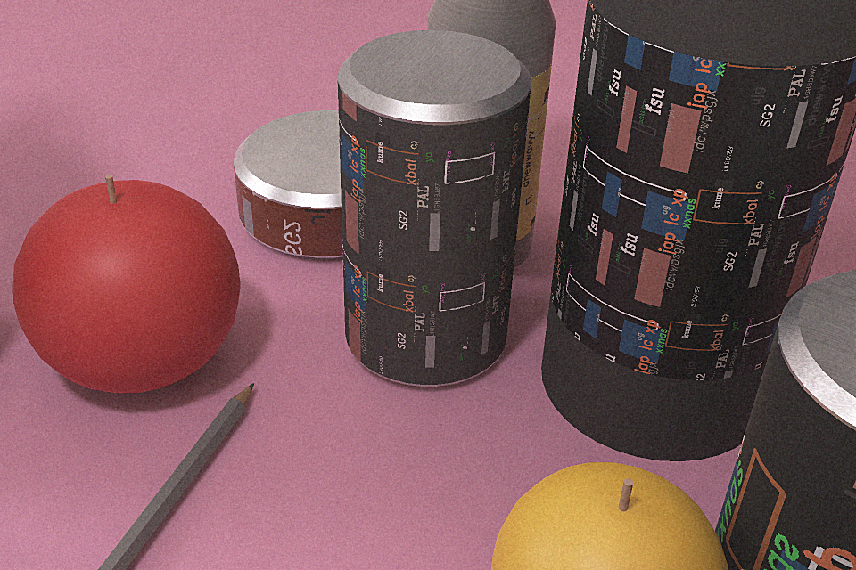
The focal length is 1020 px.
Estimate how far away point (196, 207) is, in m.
0.375
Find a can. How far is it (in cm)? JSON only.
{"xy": [430, 201], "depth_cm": 34.1}
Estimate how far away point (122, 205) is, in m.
0.358
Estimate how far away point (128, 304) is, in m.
0.344
